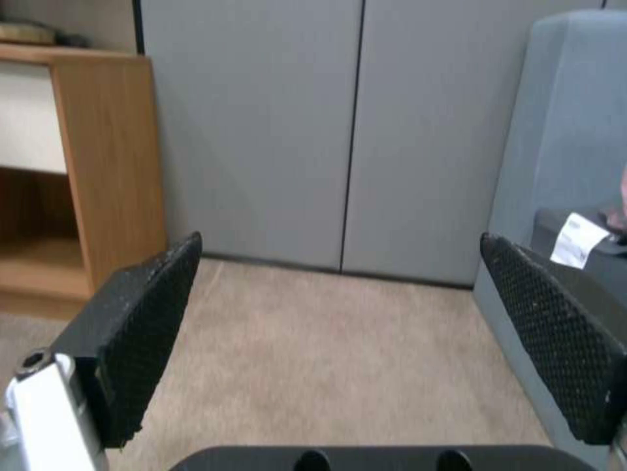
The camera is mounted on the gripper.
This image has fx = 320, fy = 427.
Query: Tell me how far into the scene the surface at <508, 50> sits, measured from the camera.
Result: Roughly 29.4 in.
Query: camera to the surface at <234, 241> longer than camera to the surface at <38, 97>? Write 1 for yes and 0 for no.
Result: 1
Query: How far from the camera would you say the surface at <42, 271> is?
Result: 29.7 in from the camera.
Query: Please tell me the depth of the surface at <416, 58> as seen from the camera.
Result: 30.5 in or so.
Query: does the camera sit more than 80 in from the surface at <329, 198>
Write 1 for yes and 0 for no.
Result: 0
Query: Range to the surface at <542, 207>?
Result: That's 26.3 in.
